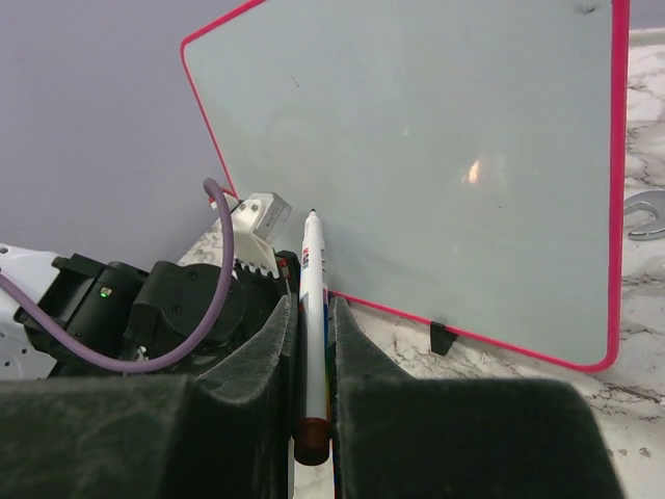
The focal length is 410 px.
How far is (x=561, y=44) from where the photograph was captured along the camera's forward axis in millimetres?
212

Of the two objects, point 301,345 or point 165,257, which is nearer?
point 301,345

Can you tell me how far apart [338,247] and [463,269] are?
13.4 cm

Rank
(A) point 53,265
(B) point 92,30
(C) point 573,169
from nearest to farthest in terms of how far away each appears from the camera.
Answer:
(C) point 573,169
(A) point 53,265
(B) point 92,30

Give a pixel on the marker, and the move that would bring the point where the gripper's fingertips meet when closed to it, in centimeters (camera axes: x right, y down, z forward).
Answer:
(312, 269), offset (-0.3, -1.3, 0.9)

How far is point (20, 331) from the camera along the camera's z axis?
0.29 metres

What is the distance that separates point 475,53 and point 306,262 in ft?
0.57

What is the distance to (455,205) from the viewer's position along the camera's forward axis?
0.31 meters

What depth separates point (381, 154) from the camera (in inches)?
12.88

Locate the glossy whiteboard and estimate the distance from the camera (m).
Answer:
(436, 177), 0.306 m

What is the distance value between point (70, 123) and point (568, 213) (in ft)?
2.44

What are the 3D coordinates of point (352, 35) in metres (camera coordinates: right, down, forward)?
(0.012, -0.152, 0.285)

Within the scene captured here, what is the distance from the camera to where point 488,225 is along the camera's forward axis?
29.8 centimetres

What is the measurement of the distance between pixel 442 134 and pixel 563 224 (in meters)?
0.10

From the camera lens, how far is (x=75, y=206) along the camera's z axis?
704 millimetres

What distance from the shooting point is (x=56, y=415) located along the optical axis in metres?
0.03

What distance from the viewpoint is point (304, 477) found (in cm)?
37.0

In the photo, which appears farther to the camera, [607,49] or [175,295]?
[175,295]

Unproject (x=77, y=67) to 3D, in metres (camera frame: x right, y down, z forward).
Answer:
(-0.419, -0.300, 0.652)
